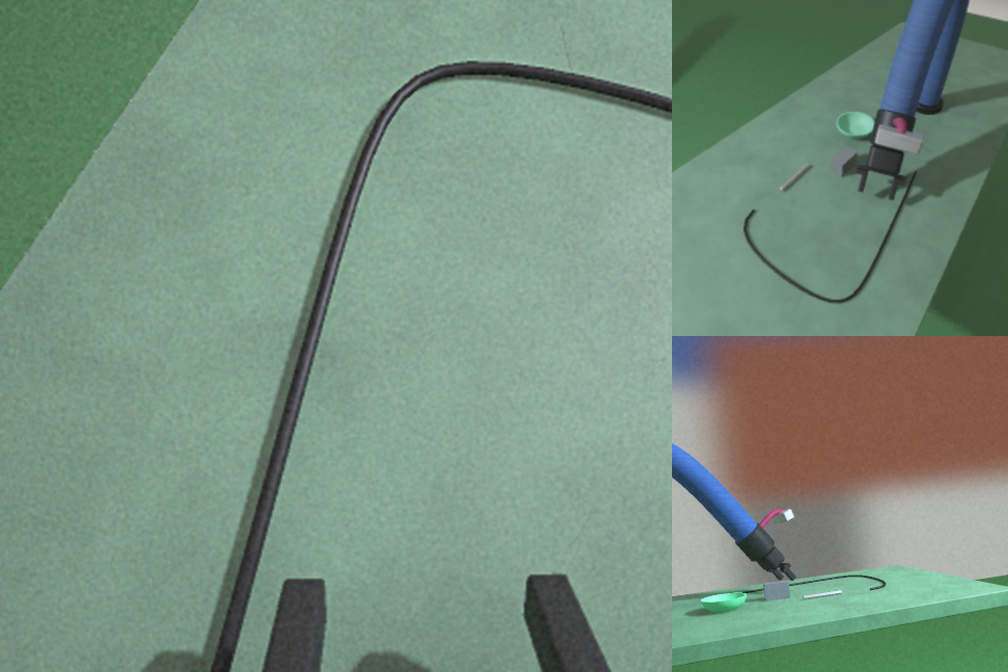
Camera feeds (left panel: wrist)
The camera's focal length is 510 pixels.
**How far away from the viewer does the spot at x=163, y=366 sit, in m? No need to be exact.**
It's 0.17 m away.

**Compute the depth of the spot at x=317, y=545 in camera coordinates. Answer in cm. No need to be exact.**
15 cm.

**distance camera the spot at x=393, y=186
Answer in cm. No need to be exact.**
Its depth is about 19 cm.

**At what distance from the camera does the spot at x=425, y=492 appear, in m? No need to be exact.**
Maybe 0.16 m.

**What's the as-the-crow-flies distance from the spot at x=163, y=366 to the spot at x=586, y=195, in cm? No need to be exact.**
About 17 cm, straight-line.

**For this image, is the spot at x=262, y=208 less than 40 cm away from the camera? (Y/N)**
Y.

